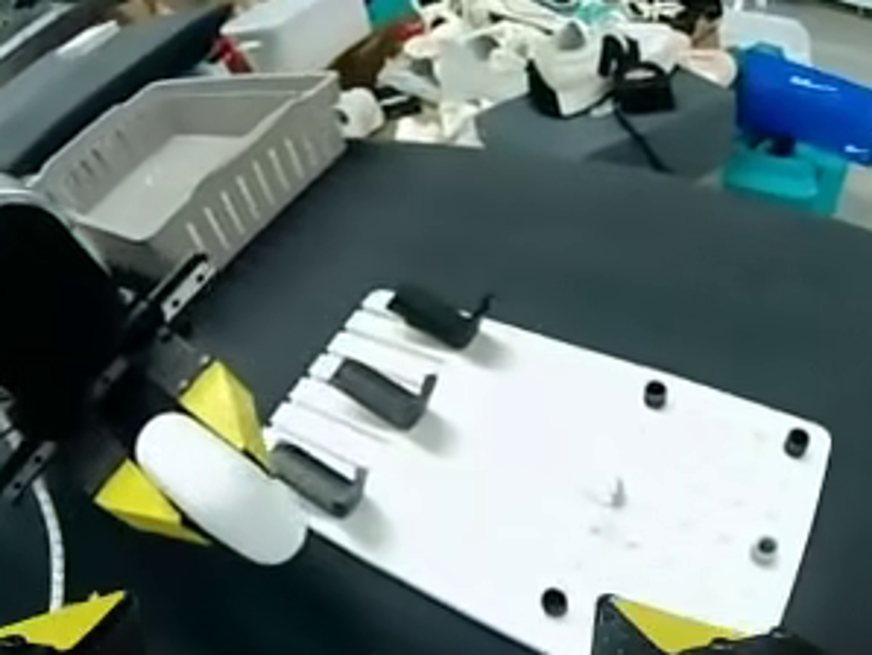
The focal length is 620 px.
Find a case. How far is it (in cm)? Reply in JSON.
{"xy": [226, 492], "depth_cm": 16.1}
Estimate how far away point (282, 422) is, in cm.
37.0
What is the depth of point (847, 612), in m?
0.203
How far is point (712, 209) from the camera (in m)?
0.378
